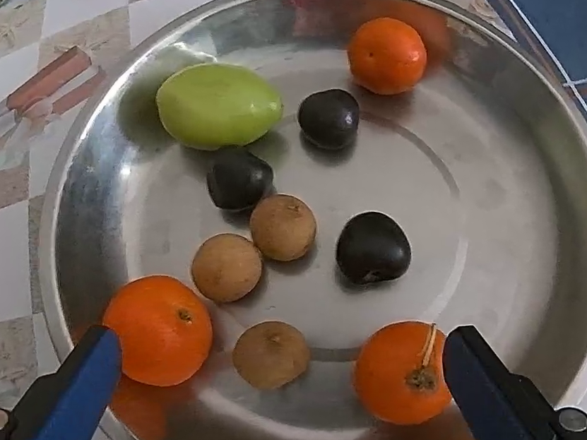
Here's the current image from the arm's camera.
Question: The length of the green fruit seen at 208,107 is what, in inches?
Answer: 2.0 in.

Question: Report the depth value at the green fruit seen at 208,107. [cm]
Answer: 17.1 cm.

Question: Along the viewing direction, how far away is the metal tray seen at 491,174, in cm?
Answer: 18.1 cm.

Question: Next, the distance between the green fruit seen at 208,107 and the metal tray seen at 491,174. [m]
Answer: 0.129 m.

